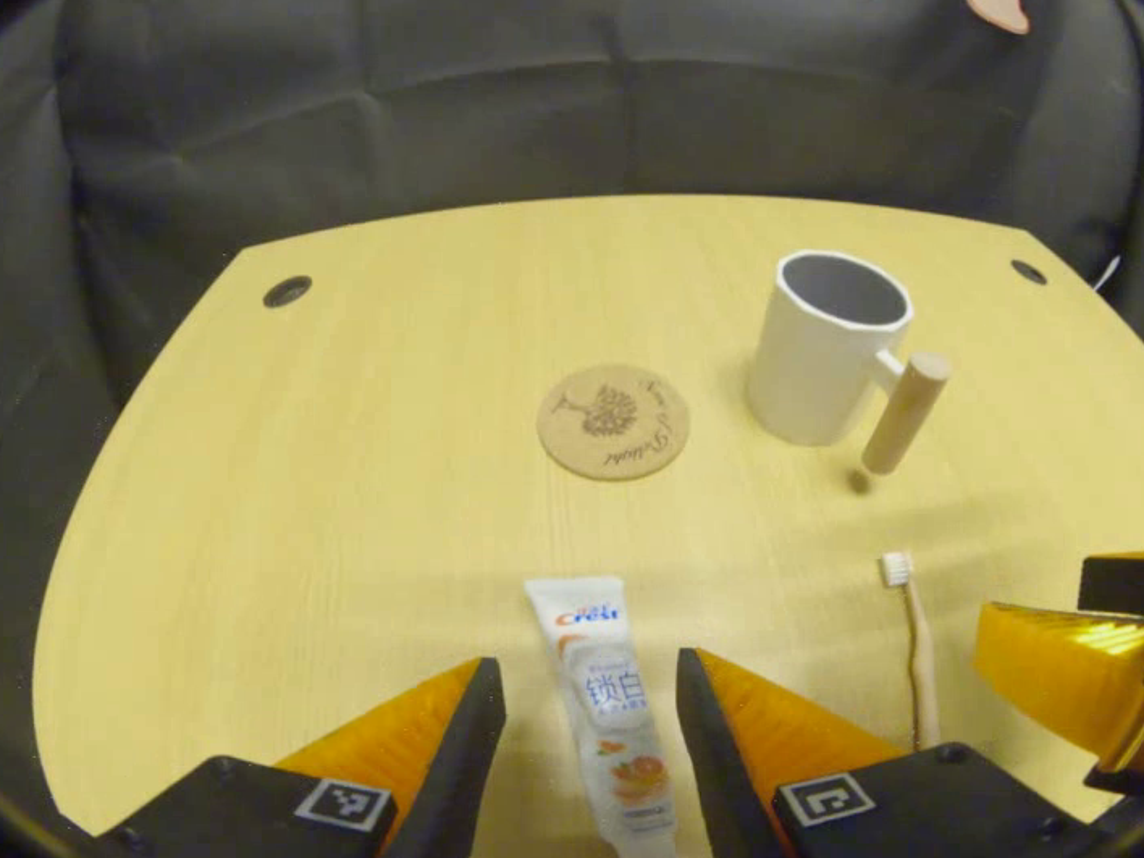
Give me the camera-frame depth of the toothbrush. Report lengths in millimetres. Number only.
236
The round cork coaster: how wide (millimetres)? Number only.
95
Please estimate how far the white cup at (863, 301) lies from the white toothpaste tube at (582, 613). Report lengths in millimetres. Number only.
262
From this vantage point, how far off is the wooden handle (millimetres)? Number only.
192
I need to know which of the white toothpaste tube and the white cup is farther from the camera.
white cup
